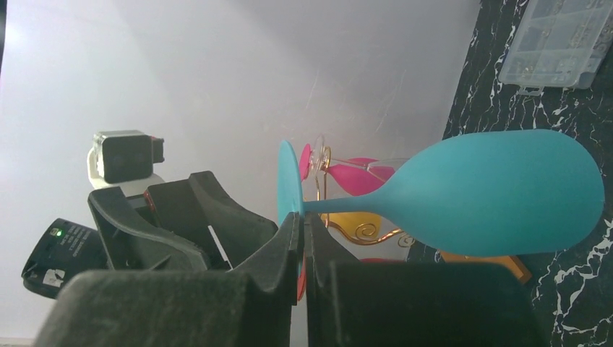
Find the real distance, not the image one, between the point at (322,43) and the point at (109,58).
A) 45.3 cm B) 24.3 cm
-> A)
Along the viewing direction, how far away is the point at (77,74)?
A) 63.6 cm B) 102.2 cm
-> A)
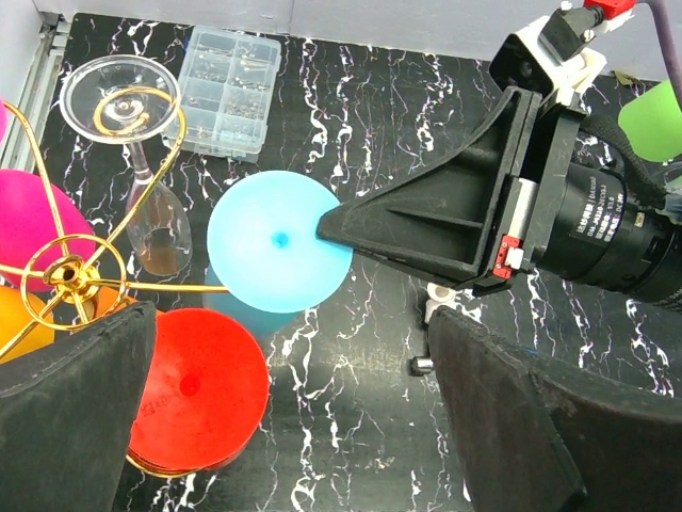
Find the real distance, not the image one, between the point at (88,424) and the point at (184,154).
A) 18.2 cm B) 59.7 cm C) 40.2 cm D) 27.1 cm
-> B)
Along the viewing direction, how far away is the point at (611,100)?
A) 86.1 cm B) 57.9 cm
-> A)
